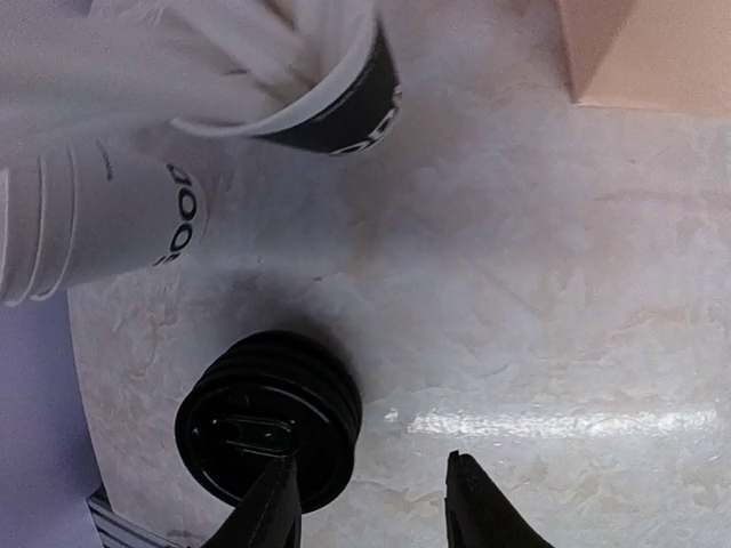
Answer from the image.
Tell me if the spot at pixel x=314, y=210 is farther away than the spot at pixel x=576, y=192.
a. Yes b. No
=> a
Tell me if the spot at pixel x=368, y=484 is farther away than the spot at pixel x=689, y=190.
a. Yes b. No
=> a
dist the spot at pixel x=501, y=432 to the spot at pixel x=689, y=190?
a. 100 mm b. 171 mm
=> b
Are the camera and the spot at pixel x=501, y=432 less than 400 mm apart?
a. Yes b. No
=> a
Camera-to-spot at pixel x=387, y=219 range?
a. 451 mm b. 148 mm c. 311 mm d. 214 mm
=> d
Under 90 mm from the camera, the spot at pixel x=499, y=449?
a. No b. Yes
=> a
